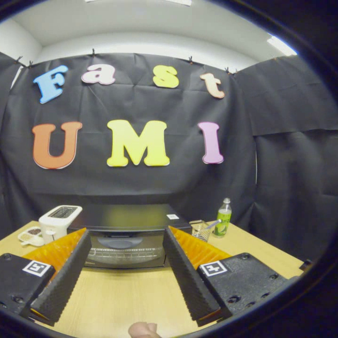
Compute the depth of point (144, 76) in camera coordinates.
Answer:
approx. 88.2cm
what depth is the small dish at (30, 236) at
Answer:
approx. 36.3cm
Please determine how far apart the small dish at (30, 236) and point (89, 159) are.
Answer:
approx. 56.1cm
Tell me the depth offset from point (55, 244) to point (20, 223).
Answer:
approx. 44.8cm
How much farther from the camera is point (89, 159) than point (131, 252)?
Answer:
approx. 37.9cm
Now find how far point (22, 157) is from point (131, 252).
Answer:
approx. 85.1cm
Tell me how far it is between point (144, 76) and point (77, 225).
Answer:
approx. 110.1cm
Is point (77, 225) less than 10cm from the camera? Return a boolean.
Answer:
false
